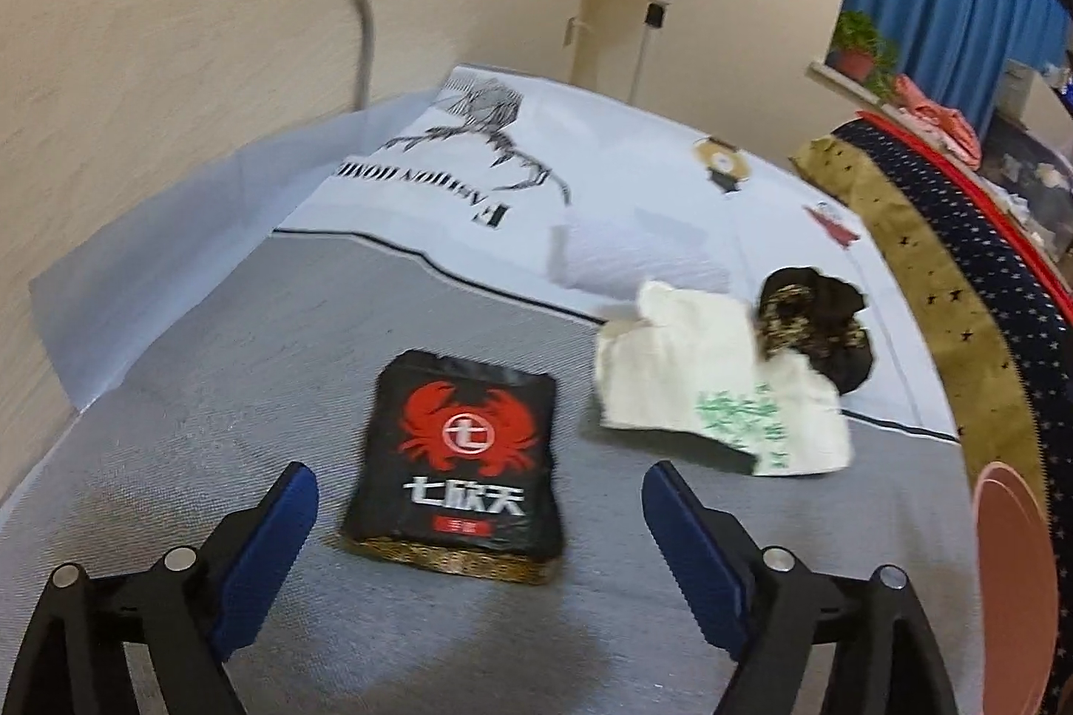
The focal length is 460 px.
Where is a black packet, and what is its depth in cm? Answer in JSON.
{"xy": [454, 492], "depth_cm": 13.7}
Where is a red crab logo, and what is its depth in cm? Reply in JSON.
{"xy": [495, 432], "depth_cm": 15.7}
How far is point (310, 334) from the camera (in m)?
0.185
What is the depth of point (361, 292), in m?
0.206
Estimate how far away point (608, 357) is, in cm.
19.3
